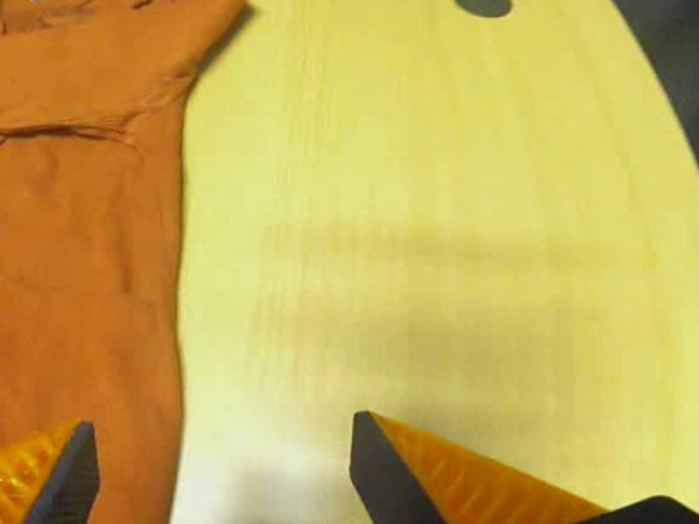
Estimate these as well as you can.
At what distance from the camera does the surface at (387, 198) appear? The estimated depth of the surface at (387, 198) from the camera is 357 mm.
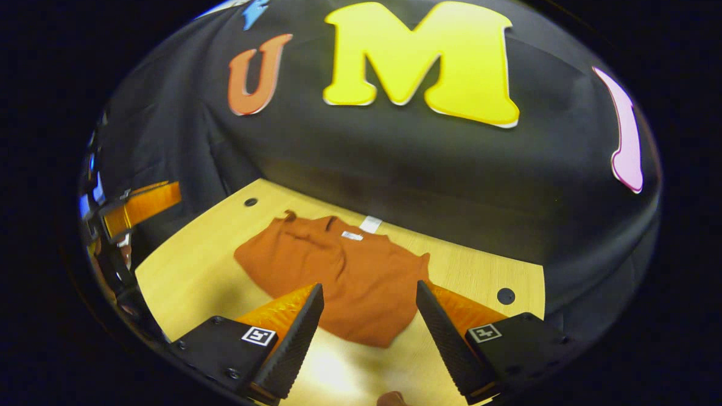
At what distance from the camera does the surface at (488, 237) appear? The estimated depth of the surface at (488, 237) from the camera is 414 mm.
